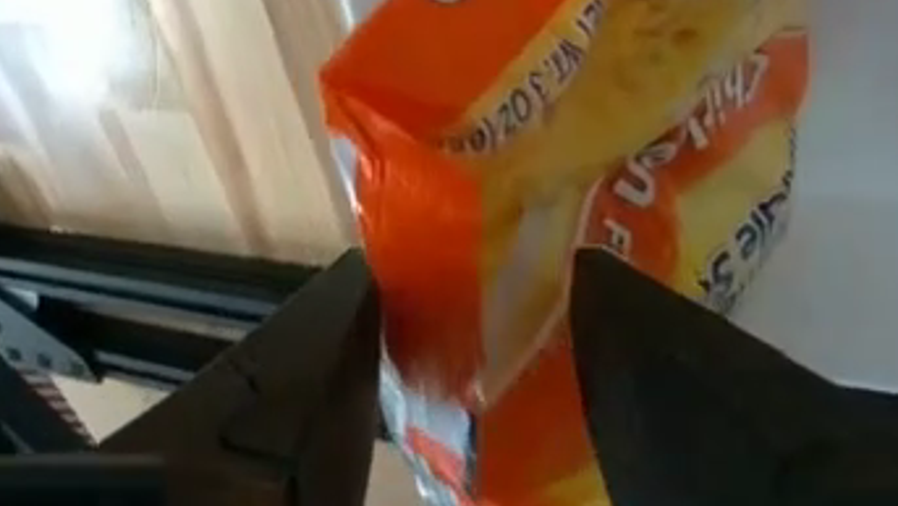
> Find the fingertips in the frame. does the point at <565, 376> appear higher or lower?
The point at <565, 376> is lower in the frame.
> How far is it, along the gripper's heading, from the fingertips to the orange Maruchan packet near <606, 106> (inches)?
Looks like 0.3 in.
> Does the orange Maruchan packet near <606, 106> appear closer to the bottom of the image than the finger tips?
No.
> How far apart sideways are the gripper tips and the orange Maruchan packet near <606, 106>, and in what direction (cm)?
Looks like 1.6 cm right.
